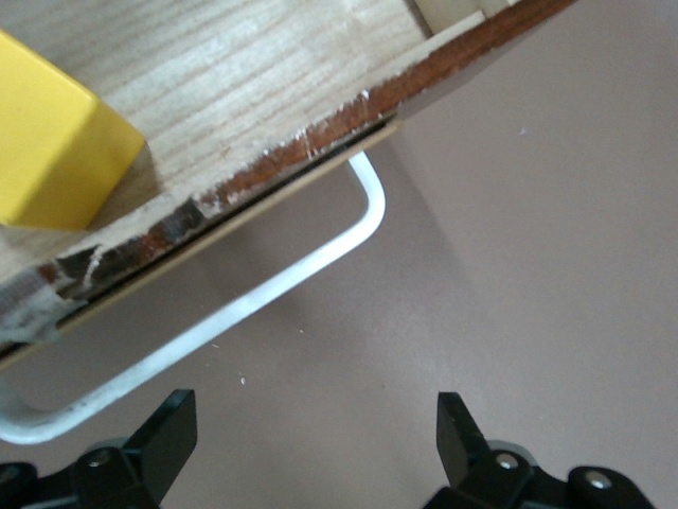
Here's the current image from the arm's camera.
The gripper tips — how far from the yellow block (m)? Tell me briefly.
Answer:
The gap between the jaw tips and the yellow block is about 0.128 m.
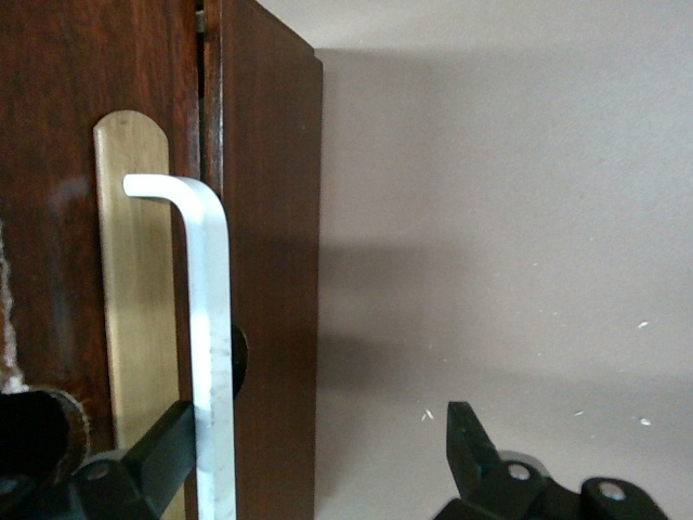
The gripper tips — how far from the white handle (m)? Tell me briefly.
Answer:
The gap between the jaw tips and the white handle is about 0.096 m.
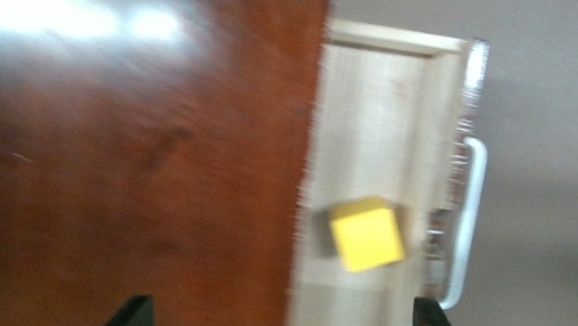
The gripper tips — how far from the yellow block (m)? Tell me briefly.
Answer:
The gap between the jaw tips and the yellow block is about 0.229 m.
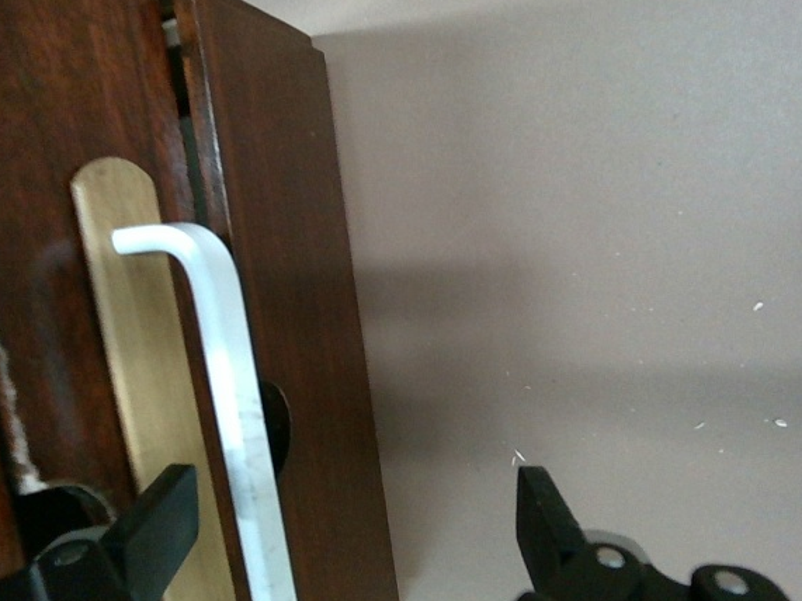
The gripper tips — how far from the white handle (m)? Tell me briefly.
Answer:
The gap between the jaw tips and the white handle is about 0.082 m.
